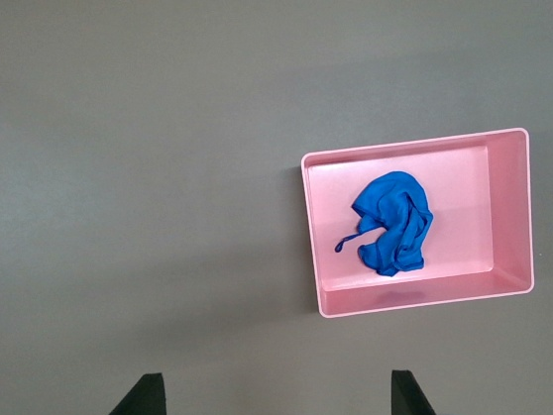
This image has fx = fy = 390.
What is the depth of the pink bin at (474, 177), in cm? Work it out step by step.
Real size ~ 34.0 cm
Opposite edges: (310, 236), (530, 210)
Size in pixels = sqrt((530 - 310)**2 + (236 - 210)**2) = 222 px
Distance from the camera = focal length * real size / size in pixels = 390 * 34.0 / 222 = 59.7 cm
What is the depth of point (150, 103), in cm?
62.1
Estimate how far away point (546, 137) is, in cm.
63.3
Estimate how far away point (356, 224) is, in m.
0.652
